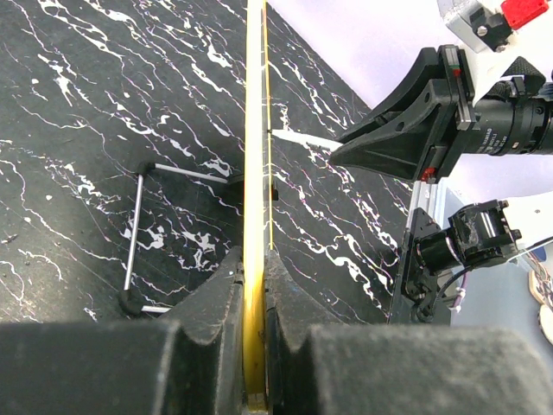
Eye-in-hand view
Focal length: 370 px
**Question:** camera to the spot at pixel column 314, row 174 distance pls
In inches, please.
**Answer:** 22.0 inches

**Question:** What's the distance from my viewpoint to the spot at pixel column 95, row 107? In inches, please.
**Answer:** 15.0 inches

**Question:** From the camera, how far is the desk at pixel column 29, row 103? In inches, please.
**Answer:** 13.4 inches

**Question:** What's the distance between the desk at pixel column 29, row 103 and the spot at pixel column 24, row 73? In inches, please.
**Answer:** 1.4 inches

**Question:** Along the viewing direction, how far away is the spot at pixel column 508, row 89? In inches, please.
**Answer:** 11.2 inches

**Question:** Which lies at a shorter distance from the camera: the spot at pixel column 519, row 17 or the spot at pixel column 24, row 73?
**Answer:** The spot at pixel column 519, row 17

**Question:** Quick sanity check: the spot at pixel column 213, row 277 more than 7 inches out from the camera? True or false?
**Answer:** False

